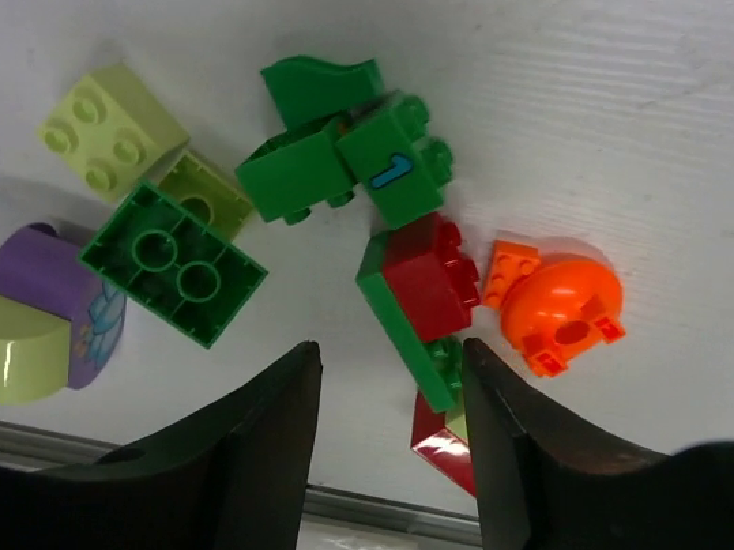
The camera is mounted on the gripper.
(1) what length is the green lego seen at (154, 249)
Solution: Roughly 47 millimetres.
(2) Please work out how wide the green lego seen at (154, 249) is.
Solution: Roughly 31 millimetres.
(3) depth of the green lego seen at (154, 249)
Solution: Roughly 170 millimetres.
